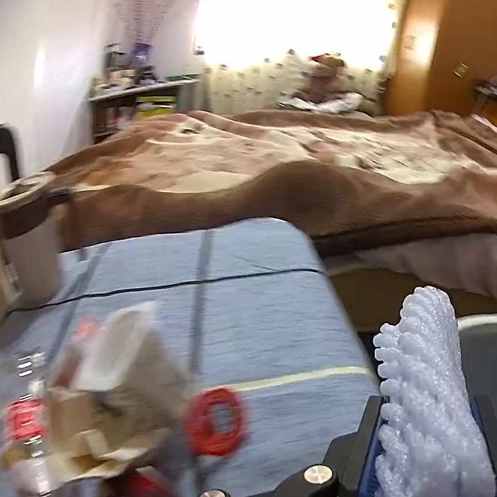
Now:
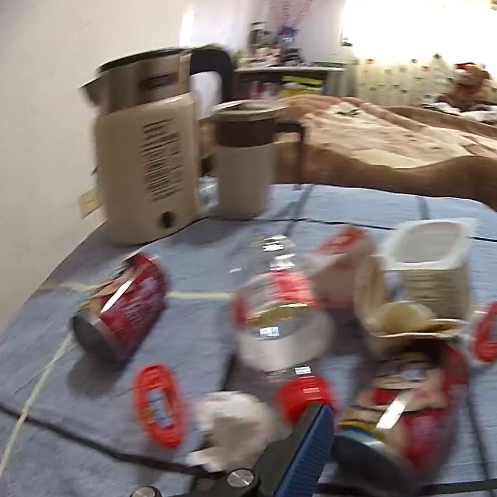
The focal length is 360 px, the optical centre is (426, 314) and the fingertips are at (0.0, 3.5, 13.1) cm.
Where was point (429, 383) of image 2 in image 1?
out of view
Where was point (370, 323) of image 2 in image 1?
[65, 458]
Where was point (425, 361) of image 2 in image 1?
out of view
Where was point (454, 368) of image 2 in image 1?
out of view
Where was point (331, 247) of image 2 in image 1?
[71, 347]
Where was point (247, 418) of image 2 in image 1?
out of view
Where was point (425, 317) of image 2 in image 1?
[98, 452]
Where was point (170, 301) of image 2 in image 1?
out of view
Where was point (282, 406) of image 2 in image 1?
out of view
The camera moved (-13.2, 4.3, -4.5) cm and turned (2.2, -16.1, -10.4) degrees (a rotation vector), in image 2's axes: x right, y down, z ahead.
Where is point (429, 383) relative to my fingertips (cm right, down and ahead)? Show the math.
Match in image 1: out of view, so can't triangulate
Estimated depth ≈ 17.7 cm
Right of the camera = (x − centre x) × depth / focal length = (429 − 426) × 17.7 / 360 = 0.1 cm
Down from the camera = (y − centre y) × depth / focal length = (383 − 314) × 17.7 / 360 = 3.4 cm
Offset = (right, down, depth) − fingertips = (0.1, 3.4, 17.7) − (0.0, 3.5, 13.1) = (0.1, -0.1, 4.6) cm
Would closing now pinch that exact spot? no
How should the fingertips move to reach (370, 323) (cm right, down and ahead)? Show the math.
Match in image 1: (65, 458)
Lens distortion: too large to triangulate
Estimated depth ≈ 18.3 cm
Right of the camera = (x − centre x) × depth / focal length = (370 − 426) × 18.3 / 360 = -2.8 cm
Down from the camera = (y − centre y) × depth / focal length = (323 − 314) × 18.3 / 360 = 0.5 cm
Offset = (right, down, depth) − fingertips = (-2.8, 0.5, 18.3) − (0.0, 3.5, 13.1) = (-2.8, -3.0, 5.2) cm
Would closing now pinch that exact spot? no
